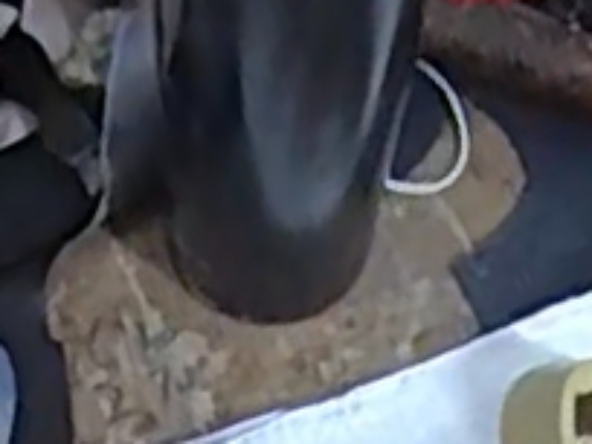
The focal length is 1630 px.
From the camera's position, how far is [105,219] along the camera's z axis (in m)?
0.498

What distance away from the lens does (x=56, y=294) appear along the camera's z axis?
1.621ft

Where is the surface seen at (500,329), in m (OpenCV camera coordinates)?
(0.062, 0.033, 0.495)

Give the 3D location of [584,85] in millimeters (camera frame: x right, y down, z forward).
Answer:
(89, -42, 504)

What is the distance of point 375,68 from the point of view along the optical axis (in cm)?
39.4

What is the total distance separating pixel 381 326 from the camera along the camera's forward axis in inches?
19.58

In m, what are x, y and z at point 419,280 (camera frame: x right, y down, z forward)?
(0.038, 0.018, 0.505)

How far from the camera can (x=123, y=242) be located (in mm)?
504

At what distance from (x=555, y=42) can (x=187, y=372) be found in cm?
15.4

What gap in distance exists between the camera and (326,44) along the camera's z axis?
0.381 meters

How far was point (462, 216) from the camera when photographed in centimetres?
51.5

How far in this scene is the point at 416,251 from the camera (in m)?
0.509

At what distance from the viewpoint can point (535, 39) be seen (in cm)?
50.8
